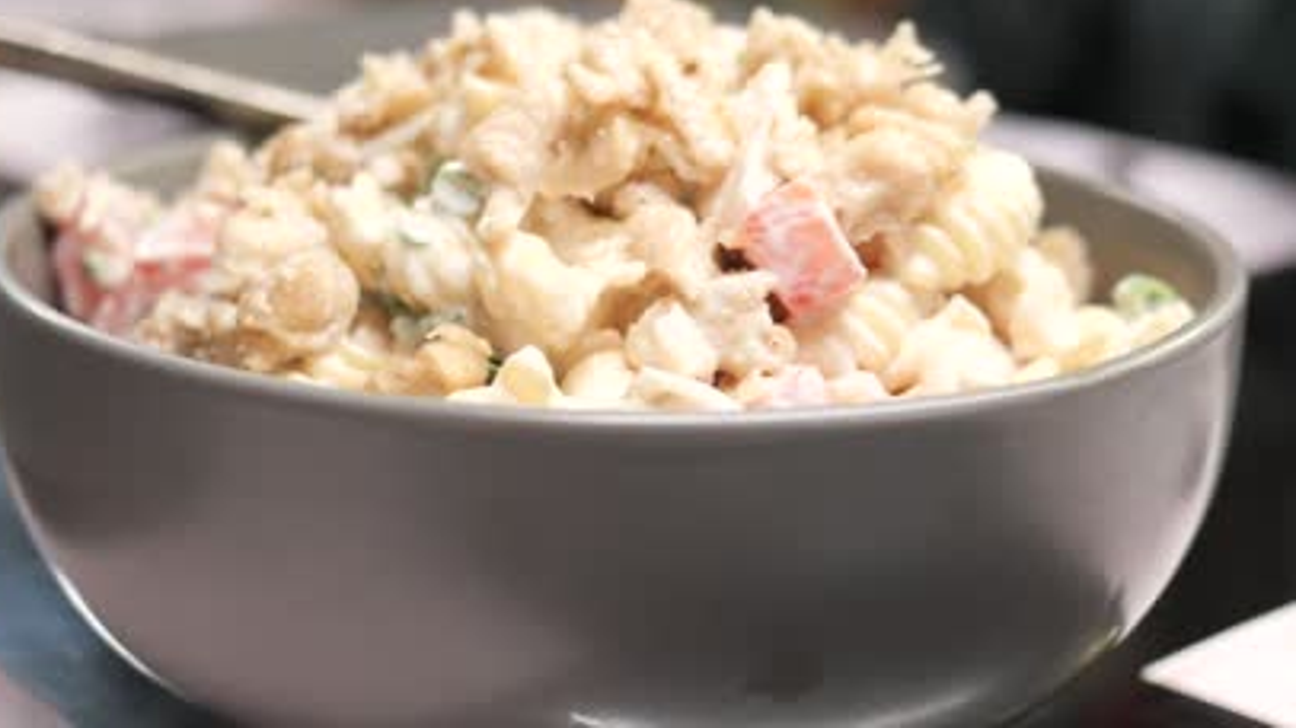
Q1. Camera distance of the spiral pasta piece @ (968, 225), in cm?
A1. 38.6 cm

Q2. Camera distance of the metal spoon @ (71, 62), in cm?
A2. 45.4 cm

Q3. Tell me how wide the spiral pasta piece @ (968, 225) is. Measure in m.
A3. 0.012 m

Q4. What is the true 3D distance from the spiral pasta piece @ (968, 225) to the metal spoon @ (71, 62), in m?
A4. 0.146 m

